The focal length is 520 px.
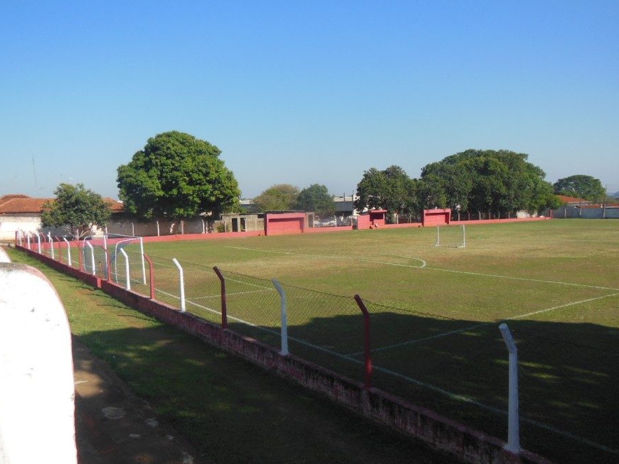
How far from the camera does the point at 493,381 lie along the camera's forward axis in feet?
23.0

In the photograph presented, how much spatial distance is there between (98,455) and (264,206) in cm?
7433

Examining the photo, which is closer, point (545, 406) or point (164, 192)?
point (545, 406)

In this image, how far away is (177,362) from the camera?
8.34 m

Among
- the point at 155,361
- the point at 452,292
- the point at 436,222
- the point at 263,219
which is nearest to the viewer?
the point at 155,361

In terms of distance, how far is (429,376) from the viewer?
285 inches

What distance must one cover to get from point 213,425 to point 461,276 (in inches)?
545

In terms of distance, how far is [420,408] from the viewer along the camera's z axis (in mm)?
5481

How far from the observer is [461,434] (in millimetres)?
5010

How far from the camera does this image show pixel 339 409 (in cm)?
636

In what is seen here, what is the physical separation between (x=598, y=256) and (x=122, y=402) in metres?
24.2

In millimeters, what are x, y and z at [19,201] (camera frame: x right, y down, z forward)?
(-29466, -3057, 52475)

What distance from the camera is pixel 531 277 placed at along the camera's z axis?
1763 cm

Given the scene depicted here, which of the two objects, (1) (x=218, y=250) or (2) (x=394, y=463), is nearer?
(2) (x=394, y=463)

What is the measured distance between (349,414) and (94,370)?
416 cm

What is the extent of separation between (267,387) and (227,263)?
17.2m

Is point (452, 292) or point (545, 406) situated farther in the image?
point (452, 292)

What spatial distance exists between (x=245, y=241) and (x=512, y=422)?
1459 inches

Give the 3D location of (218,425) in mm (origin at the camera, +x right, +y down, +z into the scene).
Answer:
(-1041, 2219, 5934)

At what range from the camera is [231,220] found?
5343 cm

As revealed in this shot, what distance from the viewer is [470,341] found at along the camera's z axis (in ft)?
29.5

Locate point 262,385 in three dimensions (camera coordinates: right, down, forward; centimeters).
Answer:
(-65, 213, 722)

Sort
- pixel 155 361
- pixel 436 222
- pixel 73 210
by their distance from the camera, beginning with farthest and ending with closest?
pixel 436 222, pixel 73 210, pixel 155 361
